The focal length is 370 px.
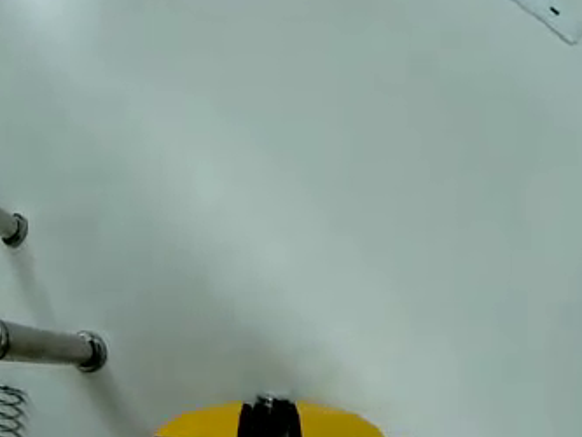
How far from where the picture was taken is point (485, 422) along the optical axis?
0.115 m

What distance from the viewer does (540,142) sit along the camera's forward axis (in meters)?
0.162

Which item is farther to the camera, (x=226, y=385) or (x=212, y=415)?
(x=226, y=385)

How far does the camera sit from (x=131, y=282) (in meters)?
0.139

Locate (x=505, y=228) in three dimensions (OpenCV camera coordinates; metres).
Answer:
(0.096, 0.003, 0.145)

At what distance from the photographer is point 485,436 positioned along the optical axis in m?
0.113

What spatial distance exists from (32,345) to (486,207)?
0.597 feet

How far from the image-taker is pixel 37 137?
0.169 m

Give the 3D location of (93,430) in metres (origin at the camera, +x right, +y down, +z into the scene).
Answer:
(-0.079, 0.086, 0.115)

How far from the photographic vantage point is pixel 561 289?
0.134 m

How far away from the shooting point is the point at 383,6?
19.9 centimetres

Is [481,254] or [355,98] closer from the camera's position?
[481,254]

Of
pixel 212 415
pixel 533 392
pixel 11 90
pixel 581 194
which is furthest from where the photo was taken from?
pixel 11 90

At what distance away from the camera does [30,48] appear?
7.96 inches

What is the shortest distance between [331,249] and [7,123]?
0.680ft

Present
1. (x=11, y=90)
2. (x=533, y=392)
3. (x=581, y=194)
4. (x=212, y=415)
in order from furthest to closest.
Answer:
(x=11, y=90), (x=581, y=194), (x=533, y=392), (x=212, y=415)

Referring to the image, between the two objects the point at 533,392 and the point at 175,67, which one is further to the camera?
the point at 175,67

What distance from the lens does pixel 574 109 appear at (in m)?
0.172

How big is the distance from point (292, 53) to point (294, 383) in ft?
0.520

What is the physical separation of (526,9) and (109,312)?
337 millimetres

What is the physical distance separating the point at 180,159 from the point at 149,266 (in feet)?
0.164

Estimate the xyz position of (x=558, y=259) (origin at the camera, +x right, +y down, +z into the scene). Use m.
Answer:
(0.125, 0.018, 0.139)

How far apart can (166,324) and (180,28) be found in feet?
0.552
